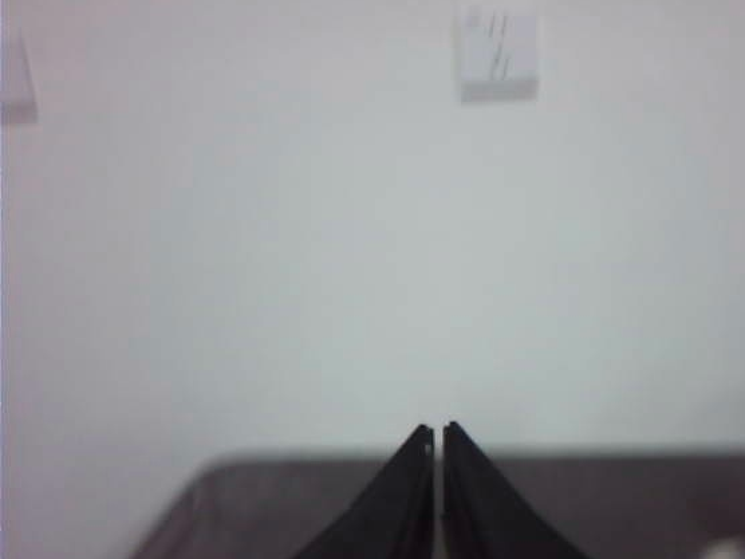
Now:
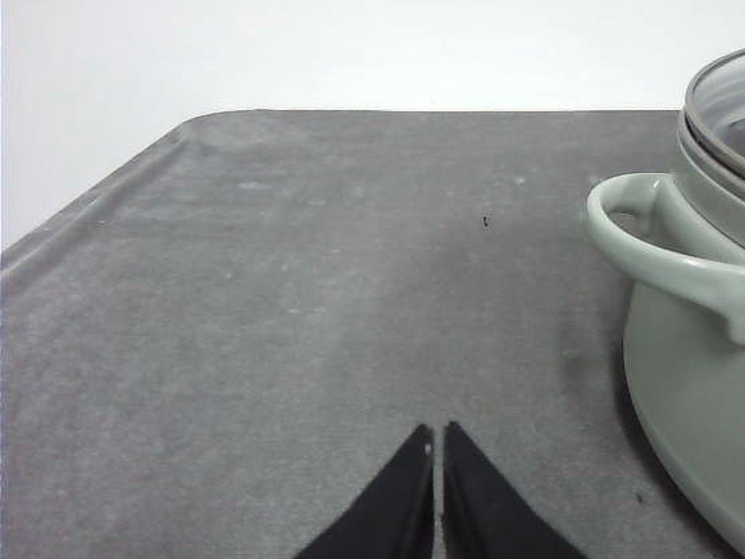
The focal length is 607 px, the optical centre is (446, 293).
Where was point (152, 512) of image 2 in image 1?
out of view
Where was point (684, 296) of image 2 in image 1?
out of view
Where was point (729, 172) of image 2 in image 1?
out of view
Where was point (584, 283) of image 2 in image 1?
out of view
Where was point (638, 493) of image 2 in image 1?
out of view
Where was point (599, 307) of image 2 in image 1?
out of view
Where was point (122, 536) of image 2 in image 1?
out of view
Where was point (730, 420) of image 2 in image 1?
out of view
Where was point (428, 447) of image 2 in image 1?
on the gripper
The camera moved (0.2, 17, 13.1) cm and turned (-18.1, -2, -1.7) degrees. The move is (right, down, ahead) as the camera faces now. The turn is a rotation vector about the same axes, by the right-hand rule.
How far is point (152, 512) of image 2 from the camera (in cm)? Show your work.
Match in image 1: out of view, so can't triangulate
Depth ≈ 25.5 cm
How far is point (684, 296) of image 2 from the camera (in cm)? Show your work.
Match in image 1: out of view, so can't triangulate
Depth ≈ 17.4 cm
